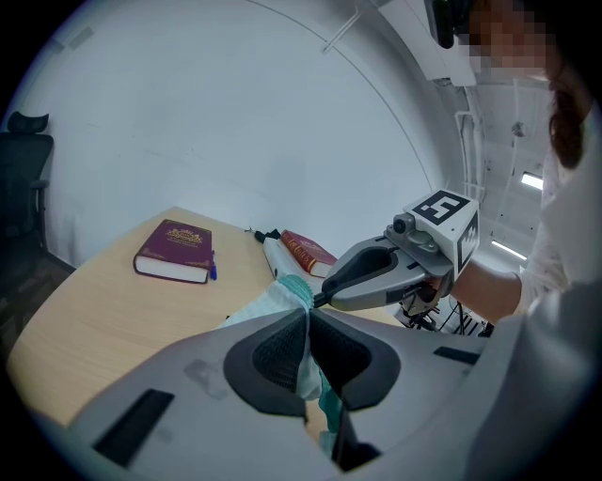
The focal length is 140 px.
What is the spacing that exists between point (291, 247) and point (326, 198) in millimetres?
539

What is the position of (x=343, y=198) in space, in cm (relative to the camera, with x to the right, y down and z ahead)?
(28.2, -28.9, 96.0)

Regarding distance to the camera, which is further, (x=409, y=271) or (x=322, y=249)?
(x=322, y=249)

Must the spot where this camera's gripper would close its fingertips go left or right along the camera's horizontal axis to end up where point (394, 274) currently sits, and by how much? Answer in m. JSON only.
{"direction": "right", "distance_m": 0.084}

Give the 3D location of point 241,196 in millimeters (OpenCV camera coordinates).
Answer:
(-324, -224, 689)

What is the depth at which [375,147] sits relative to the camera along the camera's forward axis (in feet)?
2.97

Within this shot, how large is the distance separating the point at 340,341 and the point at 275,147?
2.678ft

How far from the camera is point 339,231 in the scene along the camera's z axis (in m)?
1.06

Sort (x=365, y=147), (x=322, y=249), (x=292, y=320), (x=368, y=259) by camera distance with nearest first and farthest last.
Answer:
(x=292, y=320) → (x=368, y=259) → (x=322, y=249) → (x=365, y=147)

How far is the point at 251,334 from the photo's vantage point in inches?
2.49

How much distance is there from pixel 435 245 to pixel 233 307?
34.1cm

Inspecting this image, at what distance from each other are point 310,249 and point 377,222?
39.07 inches

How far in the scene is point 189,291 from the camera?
230 mm

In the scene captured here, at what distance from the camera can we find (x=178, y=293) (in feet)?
0.69

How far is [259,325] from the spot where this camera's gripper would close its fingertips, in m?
0.05

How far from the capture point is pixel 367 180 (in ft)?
3.24

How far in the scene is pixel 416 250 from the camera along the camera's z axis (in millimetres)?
134

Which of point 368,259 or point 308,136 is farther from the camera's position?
point 308,136

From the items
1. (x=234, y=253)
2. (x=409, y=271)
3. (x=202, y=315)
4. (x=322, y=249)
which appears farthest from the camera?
(x=322, y=249)

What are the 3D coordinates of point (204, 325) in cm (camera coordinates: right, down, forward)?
(-16.5, 14.4, 18.8)

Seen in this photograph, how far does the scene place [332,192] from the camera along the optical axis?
2.967ft

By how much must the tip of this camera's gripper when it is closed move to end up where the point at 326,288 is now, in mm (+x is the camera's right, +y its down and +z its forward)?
(18, 2, 42)

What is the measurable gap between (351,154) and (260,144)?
0.59m

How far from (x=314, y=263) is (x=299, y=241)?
157 mm

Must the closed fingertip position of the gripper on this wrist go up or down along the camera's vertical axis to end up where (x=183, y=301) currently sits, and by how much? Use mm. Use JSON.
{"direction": "down", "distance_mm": 60}

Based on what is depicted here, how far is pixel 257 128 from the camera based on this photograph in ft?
1.91

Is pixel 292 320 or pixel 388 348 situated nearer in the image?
pixel 388 348
